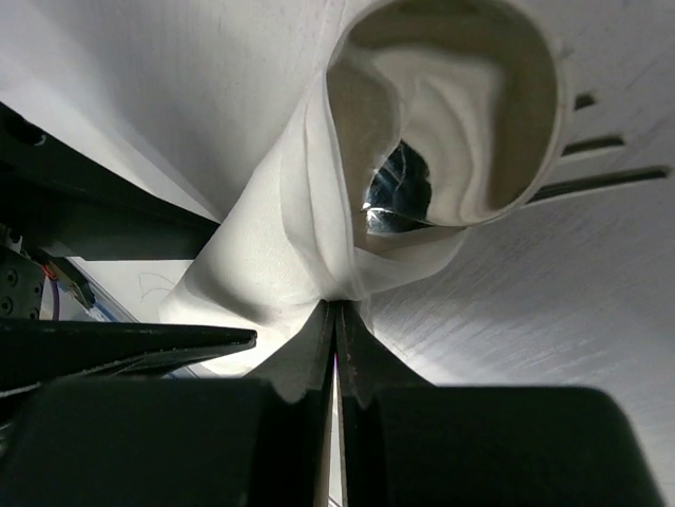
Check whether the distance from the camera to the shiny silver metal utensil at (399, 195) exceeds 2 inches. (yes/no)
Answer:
yes
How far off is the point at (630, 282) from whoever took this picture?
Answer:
Looks like 3.1 inches.
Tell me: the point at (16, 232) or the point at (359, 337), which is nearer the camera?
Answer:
The point at (359, 337).
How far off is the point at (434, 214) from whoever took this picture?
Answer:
It's about 3.7 inches away.
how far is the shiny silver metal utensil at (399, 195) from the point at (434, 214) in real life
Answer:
Somewhere around 0.4 inches.
